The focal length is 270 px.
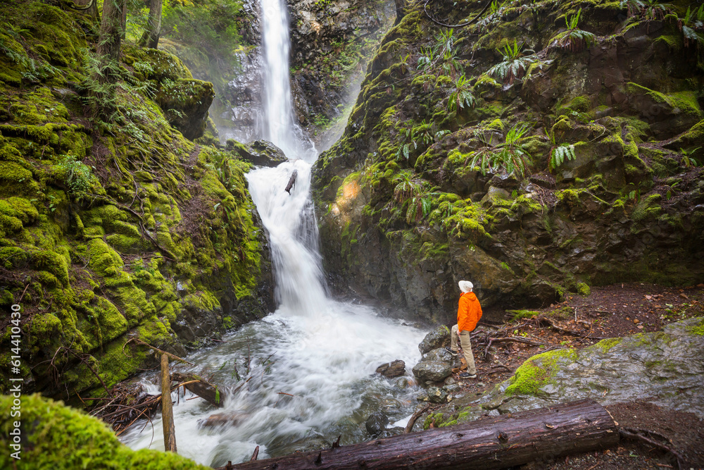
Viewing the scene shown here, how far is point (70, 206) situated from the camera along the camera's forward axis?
463 cm

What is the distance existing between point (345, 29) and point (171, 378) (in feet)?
78.7

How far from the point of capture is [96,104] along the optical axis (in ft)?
18.3

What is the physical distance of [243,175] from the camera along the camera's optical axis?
35.4 ft

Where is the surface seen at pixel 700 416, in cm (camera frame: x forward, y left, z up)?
(257, -326, -170)

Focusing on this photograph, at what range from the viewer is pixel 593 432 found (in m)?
2.55

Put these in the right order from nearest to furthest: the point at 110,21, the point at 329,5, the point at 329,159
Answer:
the point at 110,21, the point at 329,159, the point at 329,5

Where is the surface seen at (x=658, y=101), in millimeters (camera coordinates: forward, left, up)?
(5824, -6519, 2844)

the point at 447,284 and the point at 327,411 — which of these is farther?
the point at 447,284

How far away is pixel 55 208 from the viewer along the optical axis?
168 inches

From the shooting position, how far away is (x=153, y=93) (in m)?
7.80

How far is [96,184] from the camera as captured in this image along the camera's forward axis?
5.20 metres

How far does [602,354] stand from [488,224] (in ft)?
10.0

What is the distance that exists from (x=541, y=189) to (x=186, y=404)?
8138mm

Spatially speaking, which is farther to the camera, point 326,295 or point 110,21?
point 326,295

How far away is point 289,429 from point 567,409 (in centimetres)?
368

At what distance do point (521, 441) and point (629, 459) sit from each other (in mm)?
842

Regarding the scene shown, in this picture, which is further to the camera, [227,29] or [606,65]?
[227,29]

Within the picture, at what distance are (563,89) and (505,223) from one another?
3.76 meters

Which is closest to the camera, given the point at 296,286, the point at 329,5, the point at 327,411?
the point at 327,411

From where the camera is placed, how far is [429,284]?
7.14m

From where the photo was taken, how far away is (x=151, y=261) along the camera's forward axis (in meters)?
5.54

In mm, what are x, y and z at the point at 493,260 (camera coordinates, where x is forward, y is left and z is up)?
(6016, -3116, -557)
